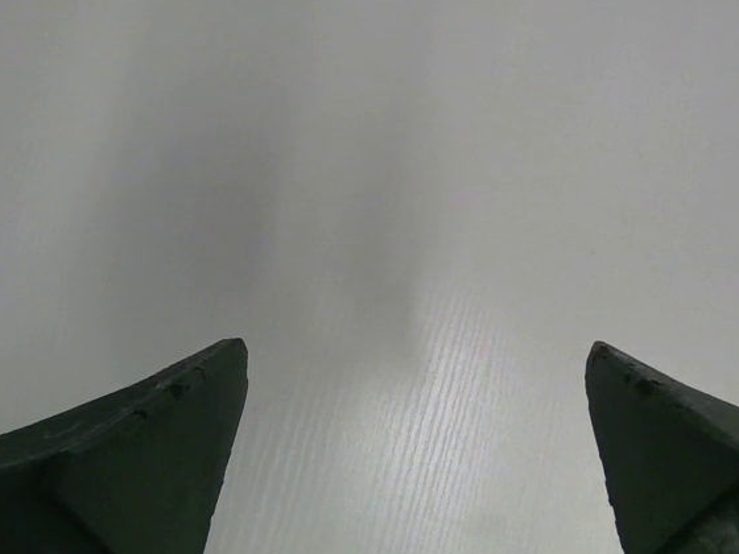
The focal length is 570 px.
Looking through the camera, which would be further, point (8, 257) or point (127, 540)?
point (8, 257)

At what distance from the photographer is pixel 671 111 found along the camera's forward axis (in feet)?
1.036

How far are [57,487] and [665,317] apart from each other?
315mm

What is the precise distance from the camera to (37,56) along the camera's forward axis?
306 millimetres

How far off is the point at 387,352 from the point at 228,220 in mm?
109

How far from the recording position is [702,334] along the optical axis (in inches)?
12.24

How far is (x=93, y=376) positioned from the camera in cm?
29.9

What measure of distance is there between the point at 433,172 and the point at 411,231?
3.5 cm

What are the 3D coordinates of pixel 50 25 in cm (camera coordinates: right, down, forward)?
(-16.3, -13.0, 30.6)

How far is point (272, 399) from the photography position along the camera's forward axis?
302mm

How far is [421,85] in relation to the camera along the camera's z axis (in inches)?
12.27

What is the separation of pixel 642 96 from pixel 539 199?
8.8cm

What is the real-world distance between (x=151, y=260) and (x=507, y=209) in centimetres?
19.1

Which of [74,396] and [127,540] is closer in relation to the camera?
[127,540]

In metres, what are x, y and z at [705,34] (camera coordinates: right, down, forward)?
(0.200, -0.144, 0.319)

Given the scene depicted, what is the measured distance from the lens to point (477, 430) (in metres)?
0.305

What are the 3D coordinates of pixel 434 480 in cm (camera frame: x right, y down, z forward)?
(3.6, 11.0, 30.3)

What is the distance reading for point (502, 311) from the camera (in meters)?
0.308

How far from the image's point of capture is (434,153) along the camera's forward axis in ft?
1.018

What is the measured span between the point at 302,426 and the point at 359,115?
169mm
